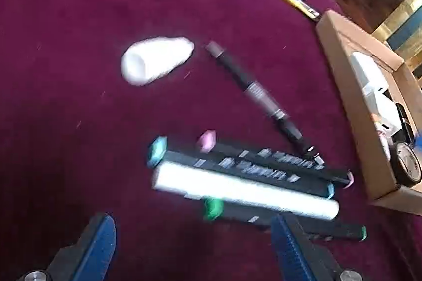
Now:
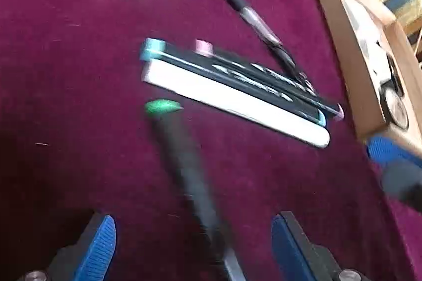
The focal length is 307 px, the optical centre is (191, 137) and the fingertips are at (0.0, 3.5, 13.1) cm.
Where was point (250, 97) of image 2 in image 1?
[258, 185]
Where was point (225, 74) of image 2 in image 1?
[232, 167]
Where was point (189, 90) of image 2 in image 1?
[197, 190]
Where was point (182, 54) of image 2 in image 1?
[188, 153]
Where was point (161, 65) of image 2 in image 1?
[170, 167]
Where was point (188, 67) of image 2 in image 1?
[195, 166]
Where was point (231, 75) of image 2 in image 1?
[238, 167]
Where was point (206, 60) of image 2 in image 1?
[212, 155]
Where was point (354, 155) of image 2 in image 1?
[366, 220]
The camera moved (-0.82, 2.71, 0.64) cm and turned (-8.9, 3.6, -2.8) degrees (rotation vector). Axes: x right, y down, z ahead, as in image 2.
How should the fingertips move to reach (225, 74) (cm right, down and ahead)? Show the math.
In image 1: (232, 167)
Lens distortion: small
Corrected for the turn = (232, 167) rotated by (8.9, -3.6, 2.8) degrees = (212, 121)
Disparity in y = 121 − 74 = 47 px
Pixels from centre = 121 − 137 = -16 px
Depth = (focal length × move down − pixels from centre × move ahead) ÷ disparity = (307 × 2.71 − (-16) × 0.64) ÷ 47 = (831.97 − (-10.24)) ÷ 47 = 842.21 ÷ 47 = 17.9 cm
Right of the camera = (x − centre x) × depth ÷ focal length = (225 − 191) × 17.9 ÷ 307 = 2.0 cm
Down from the camera = (y − centre y) × depth ÷ focal length = (74 − 137) × 17.9 ÷ 307 = -3.7 cm
From the fingertips = (right, down, depth) − fingertips = (2.0, -3.7, 17.9) − (0.0, 3.5, 13.1) = (2.0, -7.2, 4.8) cm
Between the fingers? no
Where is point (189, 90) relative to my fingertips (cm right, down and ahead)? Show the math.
In image 1: (197, 190)
Lens distortion: small
Corrected for the turn = (197, 190) rotated by (8.9, -3.6, 2.8) degrees = (176, 142)
Disparity in y = 142 − 90 = 52 px
Pixels from centre = 142 − 137 = 5 px
Depth = (focal length × move down − pixels from centre × move ahead) ÷ disparity = (307 × 2.71 − 5 × 0.64) ÷ 52 = (831.97 − 3.2) ÷ 52 = 828.77 ÷ 52 = 15.9 cm
Right of the camera = (x − centre x) × depth ÷ focal length = (189 − 191) × 15.9 ÷ 307 = -0.1 cm
Down from the camera = (y − centre y) × depth ÷ focal length = (90 − 137) × 15.9 ÷ 307 = -2.4 cm
From the fingertips = (right, down, depth) − fingertips = (-0.1, -2.4, 15.9) − (0.0, 3.5, 13.1) = (-0.1, -5.9, 2.8) cm
Between the fingers? no
